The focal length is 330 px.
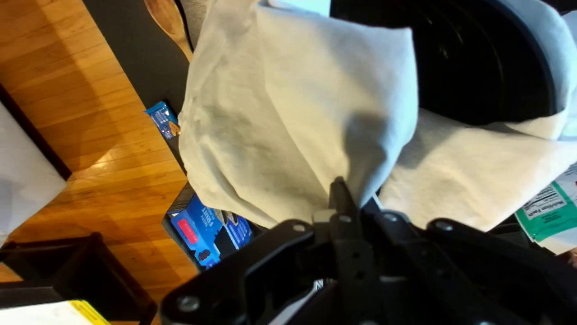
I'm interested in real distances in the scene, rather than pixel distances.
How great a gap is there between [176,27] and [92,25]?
107.5 cm

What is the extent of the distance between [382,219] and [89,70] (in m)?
1.664

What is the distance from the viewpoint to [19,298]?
1871 mm

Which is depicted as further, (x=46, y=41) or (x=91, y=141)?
(x=91, y=141)

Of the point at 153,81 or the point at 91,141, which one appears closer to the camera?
the point at 153,81

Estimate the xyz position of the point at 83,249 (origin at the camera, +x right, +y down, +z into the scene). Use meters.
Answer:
(-1.279, 0.524, 2.040)

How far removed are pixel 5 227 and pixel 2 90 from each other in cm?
65.7

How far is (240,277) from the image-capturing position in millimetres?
95

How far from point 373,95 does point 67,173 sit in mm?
2095

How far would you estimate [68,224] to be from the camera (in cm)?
212.2

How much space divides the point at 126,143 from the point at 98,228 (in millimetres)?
779

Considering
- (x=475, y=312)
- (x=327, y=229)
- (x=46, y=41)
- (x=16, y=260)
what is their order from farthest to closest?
(x=16, y=260)
(x=46, y=41)
(x=327, y=229)
(x=475, y=312)

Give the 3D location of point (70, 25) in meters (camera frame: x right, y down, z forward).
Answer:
(-0.896, -0.565, 1.347)

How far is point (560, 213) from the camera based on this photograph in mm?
401

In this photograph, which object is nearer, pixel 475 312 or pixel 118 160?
pixel 475 312

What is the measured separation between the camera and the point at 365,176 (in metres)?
0.158

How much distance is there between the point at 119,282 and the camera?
2268mm

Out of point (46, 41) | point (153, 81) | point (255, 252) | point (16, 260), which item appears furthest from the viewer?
point (16, 260)

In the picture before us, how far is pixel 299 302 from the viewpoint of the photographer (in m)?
0.119

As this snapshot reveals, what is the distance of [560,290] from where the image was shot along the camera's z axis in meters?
0.091

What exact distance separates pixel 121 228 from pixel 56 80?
3.126ft

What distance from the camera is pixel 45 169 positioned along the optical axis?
1.688 metres

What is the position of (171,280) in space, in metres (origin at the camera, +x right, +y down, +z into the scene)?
(-0.832, 0.808, 2.301)
